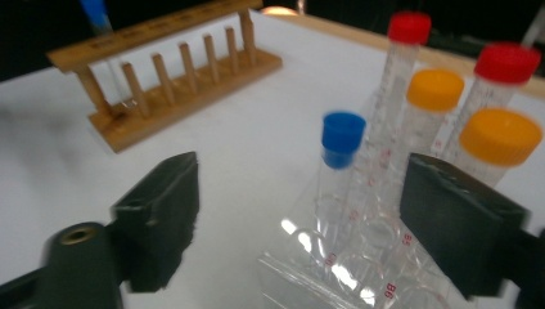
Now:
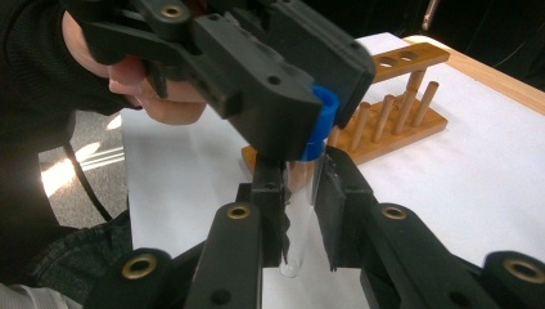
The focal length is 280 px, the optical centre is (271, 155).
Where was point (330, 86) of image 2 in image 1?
moved
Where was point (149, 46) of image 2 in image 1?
moved
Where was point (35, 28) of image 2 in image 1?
out of view
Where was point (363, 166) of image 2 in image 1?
[209, 107]
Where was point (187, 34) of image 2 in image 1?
moved
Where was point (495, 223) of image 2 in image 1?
[315, 120]
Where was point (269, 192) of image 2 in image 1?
moved
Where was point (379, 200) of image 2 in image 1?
[222, 127]
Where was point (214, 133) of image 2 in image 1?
[64, 113]
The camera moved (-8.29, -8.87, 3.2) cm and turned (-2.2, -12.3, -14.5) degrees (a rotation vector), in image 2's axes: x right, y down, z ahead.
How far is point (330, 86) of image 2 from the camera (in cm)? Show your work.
In image 1: it moved, so can't triangulate
Estimated depth ≈ 8.6 cm
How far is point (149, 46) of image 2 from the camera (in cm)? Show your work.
In image 1: it moved, so can't triangulate
Estimated depth ≈ 8.3 cm
